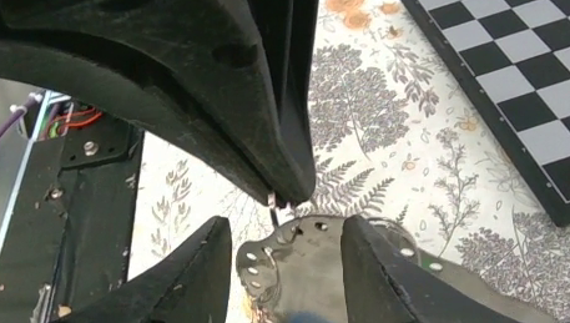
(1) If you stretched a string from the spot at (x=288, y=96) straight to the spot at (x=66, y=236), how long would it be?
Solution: approx. 38.4 cm
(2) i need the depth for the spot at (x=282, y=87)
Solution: approx. 13.8 cm
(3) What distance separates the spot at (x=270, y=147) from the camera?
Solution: approx. 13.2 cm
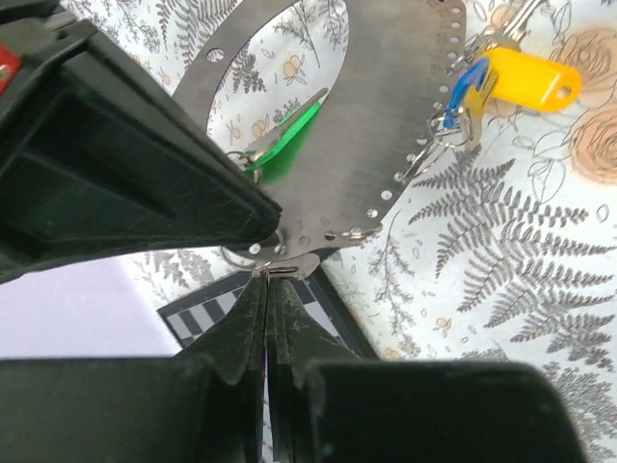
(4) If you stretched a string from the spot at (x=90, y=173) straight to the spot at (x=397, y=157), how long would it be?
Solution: approx. 10.4 cm
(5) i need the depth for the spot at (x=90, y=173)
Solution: approx. 10.9 cm
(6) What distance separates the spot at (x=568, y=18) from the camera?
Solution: approx. 19.3 cm
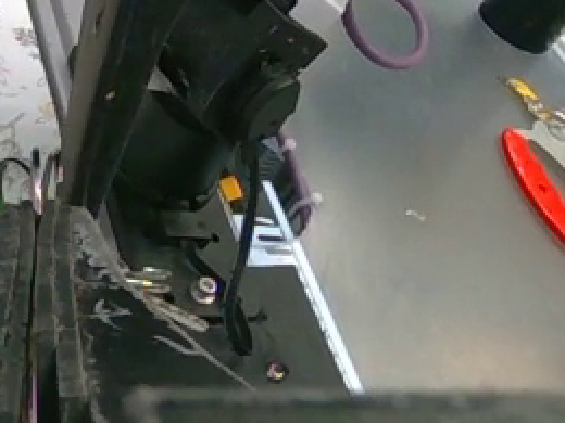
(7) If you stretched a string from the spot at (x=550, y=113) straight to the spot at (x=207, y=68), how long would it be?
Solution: approx. 44.9 cm
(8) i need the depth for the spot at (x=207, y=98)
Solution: approx. 44.1 cm
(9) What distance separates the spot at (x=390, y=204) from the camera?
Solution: approx. 63.7 cm
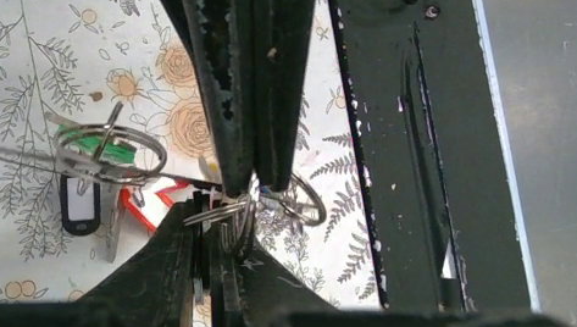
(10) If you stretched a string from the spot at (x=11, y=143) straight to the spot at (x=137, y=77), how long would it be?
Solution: approx. 8.5 cm
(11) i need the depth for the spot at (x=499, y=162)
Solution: approx. 42.1 cm
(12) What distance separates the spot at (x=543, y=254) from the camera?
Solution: approx. 43.0 cm
